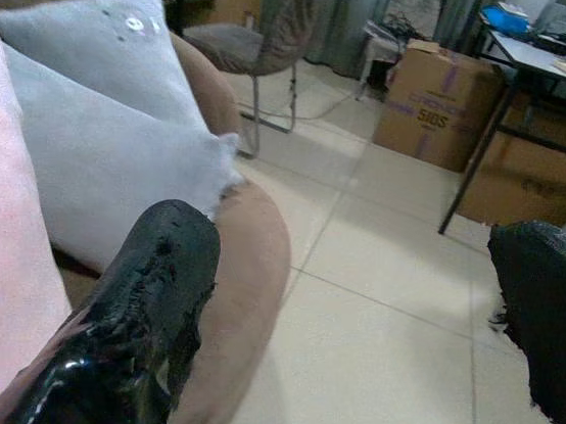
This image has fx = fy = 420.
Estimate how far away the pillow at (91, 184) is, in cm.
57.8
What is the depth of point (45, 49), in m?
0.67
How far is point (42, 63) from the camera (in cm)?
67.3
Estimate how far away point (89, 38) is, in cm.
69.2
